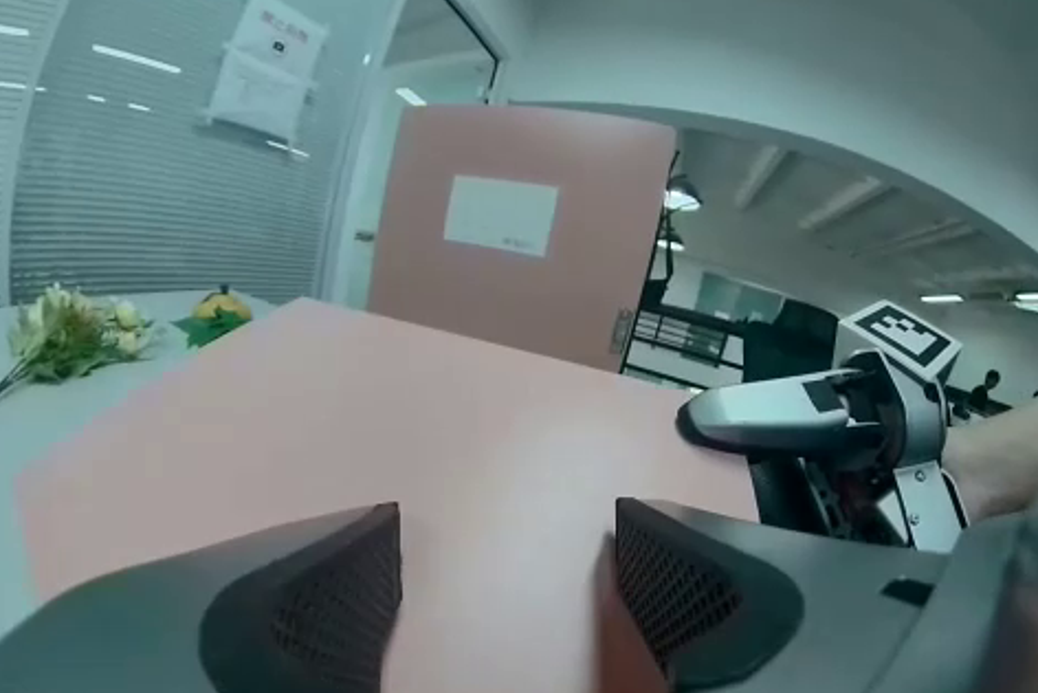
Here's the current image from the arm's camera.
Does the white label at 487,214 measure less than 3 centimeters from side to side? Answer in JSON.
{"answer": false}
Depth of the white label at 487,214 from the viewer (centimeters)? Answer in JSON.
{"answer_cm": 26}
